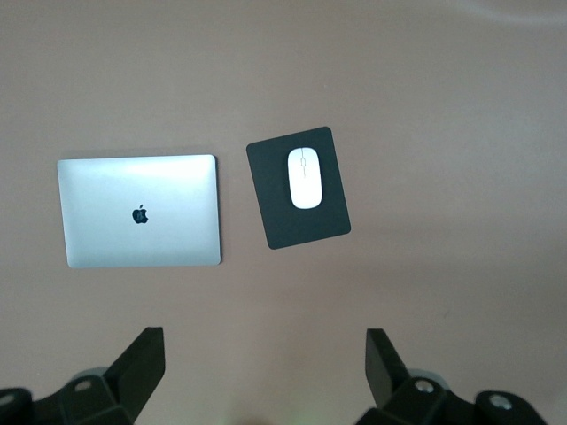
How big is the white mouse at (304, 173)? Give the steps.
Real size: about 11.3 cm
Opposite edges: (302, 148), (307, 208)
Apparent size = sqrt((307 - 302)^2 + (208 - 148)^2) = 60 px
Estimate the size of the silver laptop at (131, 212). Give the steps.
Real size: about 30.5 cm
Opposite edges: (62, 215), (217, 209)
Apparent size = sqrt((217 - 62)^2 + (215 - 209)^2) = 155 px
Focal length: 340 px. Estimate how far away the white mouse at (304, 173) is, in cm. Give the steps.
Distance = focal length * real size / apparent size = 340 * 11.3 / 60 = 64.0 cm
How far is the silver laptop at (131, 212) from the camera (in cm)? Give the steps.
Distance = focal length * real size / apparent size = 340 * 30.5 / 155 = 66.9 cm
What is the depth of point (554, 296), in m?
0.677
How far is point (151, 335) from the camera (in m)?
0.139
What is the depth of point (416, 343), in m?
0.690
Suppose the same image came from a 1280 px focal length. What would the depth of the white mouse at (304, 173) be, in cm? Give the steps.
Distance = focal length * real size / apparent size = 1280 * 11.3 / 60 = 241.1 cm
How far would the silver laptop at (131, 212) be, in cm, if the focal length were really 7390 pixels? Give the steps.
Distance = focal length * real size / apparent size = 7390 * 30.5 / 155 = 1454.2 cm
